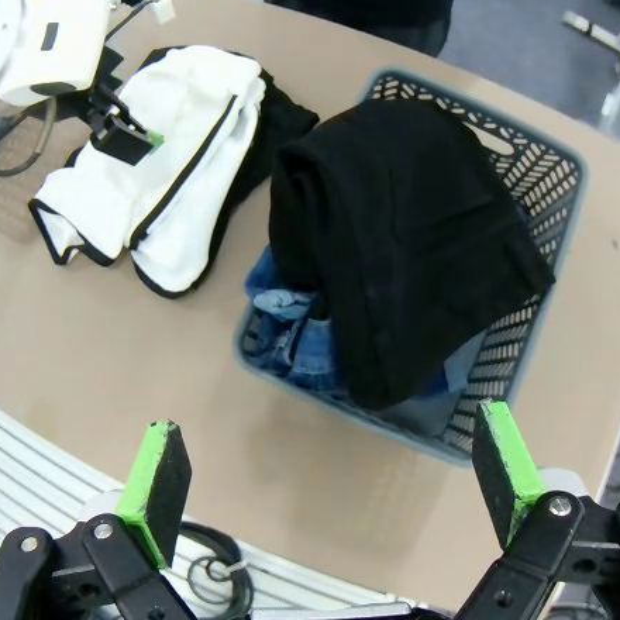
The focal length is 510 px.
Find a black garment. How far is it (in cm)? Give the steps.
Pixel: (396, 219)
Edges: (328, 120), (459, 344)
Span in the image = √((459 - 328)² + (344 - 120)²) = 259 px
Actual span ≈ 19.7 cm
Depth = focal length × actual span / span in the image = 510 × 19.7 / 259 = 38.8 cm
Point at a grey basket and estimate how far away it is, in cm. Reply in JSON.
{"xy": [543, 175], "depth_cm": 48.9}
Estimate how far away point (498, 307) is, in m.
0.40
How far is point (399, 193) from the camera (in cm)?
37.1
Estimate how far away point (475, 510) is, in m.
0.49
